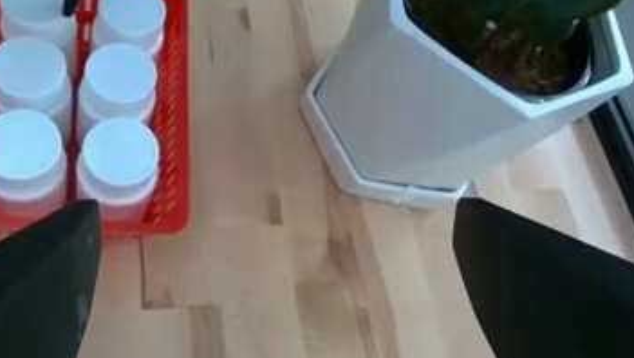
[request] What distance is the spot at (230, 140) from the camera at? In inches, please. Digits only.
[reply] 14.5
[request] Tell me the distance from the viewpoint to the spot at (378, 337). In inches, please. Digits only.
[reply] 14.0
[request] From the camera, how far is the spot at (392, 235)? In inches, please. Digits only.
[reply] 15.2
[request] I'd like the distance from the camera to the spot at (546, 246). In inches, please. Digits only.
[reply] 3.6
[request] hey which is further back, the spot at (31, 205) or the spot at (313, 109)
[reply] spot at (313, 109)
